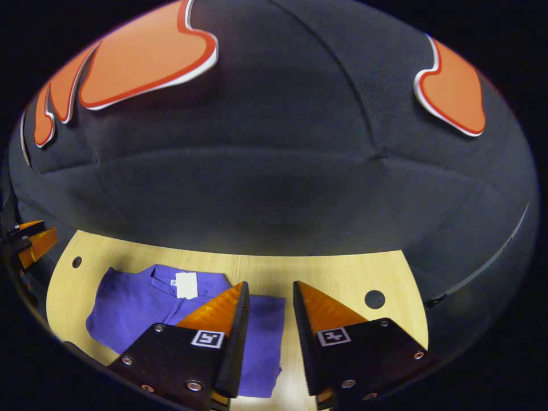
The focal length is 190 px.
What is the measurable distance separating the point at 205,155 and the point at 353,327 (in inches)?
7.73

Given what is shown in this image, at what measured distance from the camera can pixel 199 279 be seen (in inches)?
13.50

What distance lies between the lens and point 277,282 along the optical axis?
0.364m

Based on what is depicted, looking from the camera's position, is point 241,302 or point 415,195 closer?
point 241,302

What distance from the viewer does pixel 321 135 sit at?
0.494 feet

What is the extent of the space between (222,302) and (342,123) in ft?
0.616

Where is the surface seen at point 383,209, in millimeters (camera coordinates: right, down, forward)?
(172, 6, 251)

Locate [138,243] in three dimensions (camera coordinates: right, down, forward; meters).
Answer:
(-0.380, 0.120, 0.406)

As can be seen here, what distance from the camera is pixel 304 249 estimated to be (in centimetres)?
38.4

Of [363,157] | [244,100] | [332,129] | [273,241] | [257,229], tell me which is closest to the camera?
[244,100]

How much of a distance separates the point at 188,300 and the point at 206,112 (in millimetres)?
373

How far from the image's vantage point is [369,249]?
40.1cm

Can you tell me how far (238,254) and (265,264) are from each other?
71 mm

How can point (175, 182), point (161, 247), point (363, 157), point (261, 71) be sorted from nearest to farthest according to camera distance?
point (261, 71)
point (363, 157)
point (175, 182)
point (161, 247)

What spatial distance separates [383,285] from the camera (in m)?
0.347

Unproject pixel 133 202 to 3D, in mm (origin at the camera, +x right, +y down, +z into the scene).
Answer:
(-228, -7, 237)

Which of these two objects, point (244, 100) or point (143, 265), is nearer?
point (244, 100)

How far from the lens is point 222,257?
40.8cm

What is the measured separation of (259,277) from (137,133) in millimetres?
371

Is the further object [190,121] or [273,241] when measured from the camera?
[273,241]

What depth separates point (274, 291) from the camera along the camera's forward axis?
347mm

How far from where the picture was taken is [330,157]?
6.83 inches

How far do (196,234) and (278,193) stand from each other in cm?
20.1
